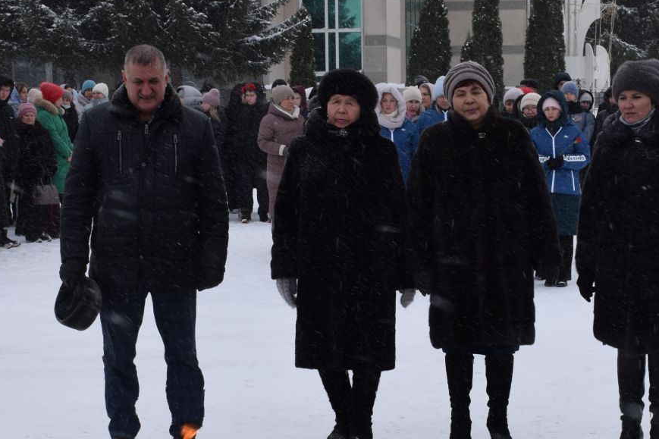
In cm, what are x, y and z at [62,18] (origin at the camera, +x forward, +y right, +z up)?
(3043, -552, 416)

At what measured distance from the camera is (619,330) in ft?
21.4

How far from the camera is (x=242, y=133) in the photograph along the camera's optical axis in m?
19.7

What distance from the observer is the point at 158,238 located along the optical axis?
21.8ft

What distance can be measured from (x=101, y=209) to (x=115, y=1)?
2511cm

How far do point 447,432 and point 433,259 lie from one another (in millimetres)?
1049

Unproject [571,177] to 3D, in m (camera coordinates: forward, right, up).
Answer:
(13.38, 2.27, 0.40)

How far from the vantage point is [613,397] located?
26.4 ft

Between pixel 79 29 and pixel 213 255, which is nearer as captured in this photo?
pixel 213 255

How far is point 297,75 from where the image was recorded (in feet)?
111

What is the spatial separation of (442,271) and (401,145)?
28.3ft

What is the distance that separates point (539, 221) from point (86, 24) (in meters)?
25.8

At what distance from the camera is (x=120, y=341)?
6.72 metres

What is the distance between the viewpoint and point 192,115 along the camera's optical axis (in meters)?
6.80

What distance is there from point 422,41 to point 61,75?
27.9 ft

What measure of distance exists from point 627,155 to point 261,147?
1023 cm

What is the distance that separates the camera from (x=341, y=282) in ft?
22.2

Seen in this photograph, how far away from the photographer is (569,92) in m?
14.8

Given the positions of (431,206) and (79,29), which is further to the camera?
(79,29)

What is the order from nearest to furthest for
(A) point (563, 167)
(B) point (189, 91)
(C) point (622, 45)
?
1. (A) point (563, 167)
2. (B) point (189, 91)
3. (C) point (622, 45)

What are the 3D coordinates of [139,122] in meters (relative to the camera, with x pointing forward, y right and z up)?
(6.70, -0.87, 0.44)

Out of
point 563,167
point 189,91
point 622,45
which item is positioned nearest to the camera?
point 563,167

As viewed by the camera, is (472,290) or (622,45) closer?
(472,290)
